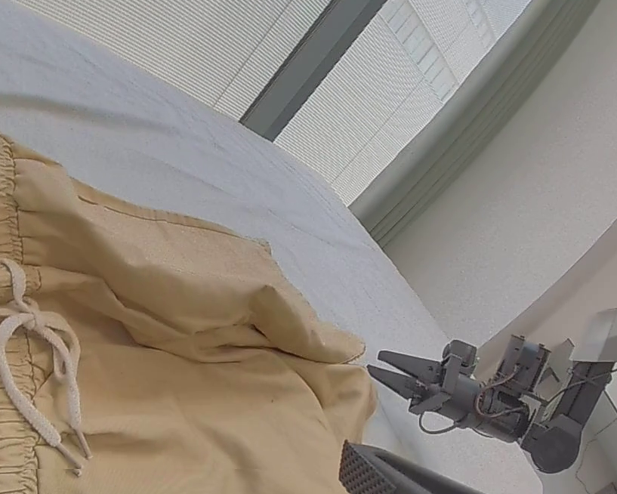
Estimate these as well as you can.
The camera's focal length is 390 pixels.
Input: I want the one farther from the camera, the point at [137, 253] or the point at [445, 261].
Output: The point at [445, 261]
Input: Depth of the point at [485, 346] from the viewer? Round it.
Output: 2.04 meters
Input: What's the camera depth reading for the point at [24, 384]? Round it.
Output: 0.17 meters
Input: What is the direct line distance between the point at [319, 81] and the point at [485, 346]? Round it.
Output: 1.51 meters
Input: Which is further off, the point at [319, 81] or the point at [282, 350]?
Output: The point at [319, 81]
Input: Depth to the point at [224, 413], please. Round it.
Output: 0.29 meters
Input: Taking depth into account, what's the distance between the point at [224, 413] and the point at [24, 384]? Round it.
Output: 0.16 meters
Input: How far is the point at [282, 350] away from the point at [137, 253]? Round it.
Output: 0.20 meters
